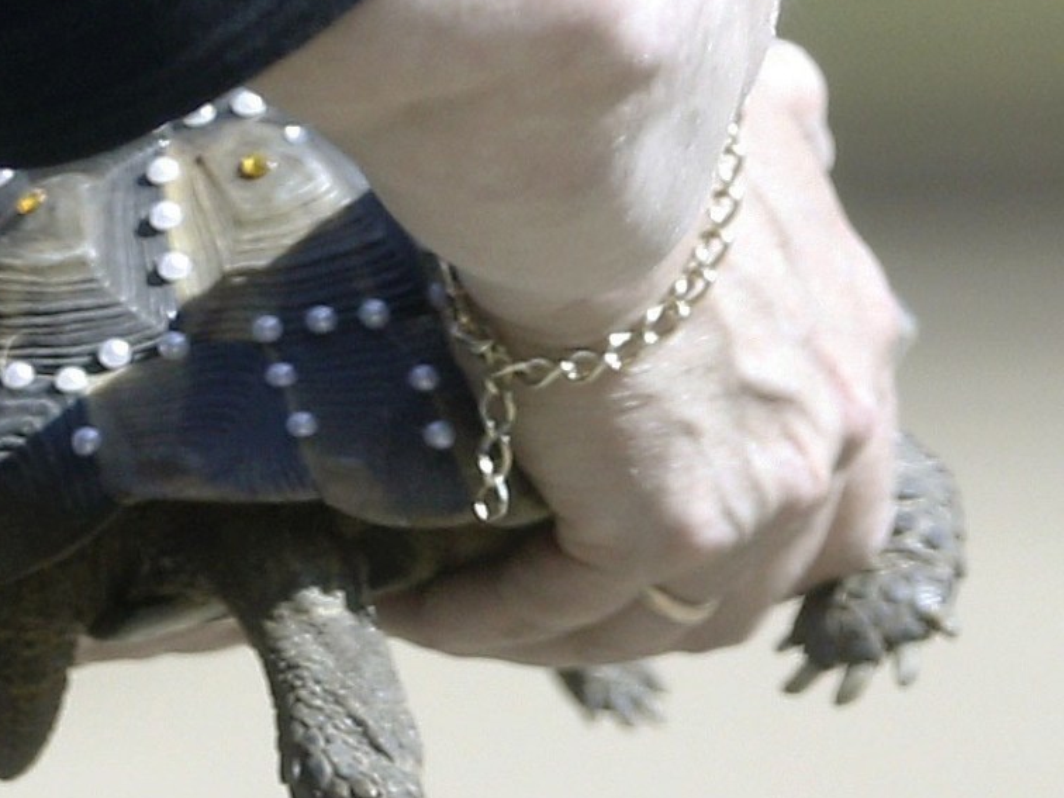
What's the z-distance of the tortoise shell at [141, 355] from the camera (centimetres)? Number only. 68.0
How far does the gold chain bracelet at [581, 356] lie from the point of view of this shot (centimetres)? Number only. 63.4
